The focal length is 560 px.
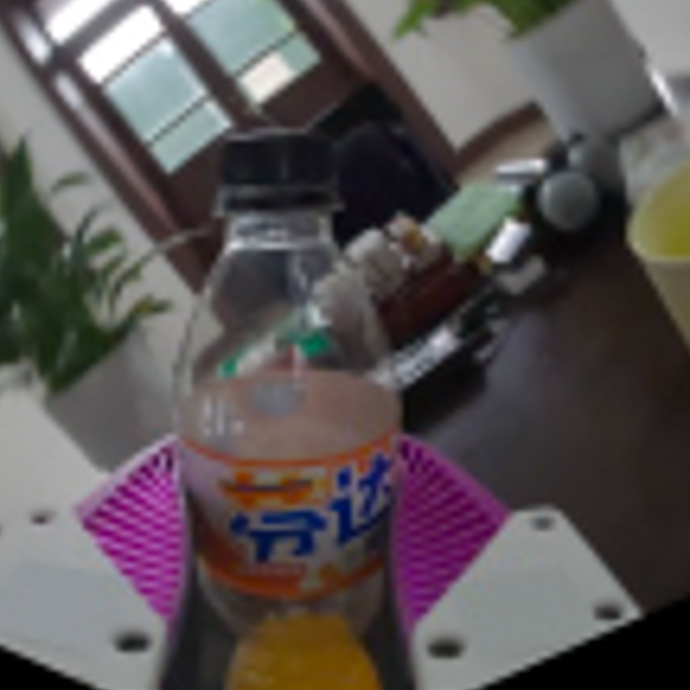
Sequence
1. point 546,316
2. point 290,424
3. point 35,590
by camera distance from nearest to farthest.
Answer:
point 35,590, point 290,424, point 546,316

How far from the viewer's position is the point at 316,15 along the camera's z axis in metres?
3.274

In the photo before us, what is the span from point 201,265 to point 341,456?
3.565 m

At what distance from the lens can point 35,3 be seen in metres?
3.017

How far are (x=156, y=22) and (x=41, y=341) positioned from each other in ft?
11.769

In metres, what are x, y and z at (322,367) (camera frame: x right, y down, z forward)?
(-0.004, 0.005, 0.109)

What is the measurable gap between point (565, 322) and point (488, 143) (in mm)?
3574

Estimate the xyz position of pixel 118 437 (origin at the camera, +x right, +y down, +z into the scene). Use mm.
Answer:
(-245, 113, 582)

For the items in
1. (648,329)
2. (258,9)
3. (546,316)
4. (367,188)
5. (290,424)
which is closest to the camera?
(290,424)

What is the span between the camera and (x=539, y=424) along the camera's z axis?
1.012ft

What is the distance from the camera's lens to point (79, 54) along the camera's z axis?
127.38 inches

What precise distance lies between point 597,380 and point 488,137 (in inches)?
143.72

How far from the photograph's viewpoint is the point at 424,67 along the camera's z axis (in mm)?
3324

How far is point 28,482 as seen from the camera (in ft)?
4.032

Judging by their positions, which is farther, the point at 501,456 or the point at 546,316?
the point at 546,316

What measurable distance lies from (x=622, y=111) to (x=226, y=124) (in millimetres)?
3473

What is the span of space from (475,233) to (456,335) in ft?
0.460

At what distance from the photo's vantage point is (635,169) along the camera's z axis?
0.473m

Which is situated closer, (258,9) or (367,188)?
(367,188)

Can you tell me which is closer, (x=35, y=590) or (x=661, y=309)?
(x=35, y=590)

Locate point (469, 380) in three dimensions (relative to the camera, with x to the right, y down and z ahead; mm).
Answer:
(90, 28, 400)

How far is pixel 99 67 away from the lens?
3300 mm

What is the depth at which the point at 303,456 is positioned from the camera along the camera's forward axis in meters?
0.108
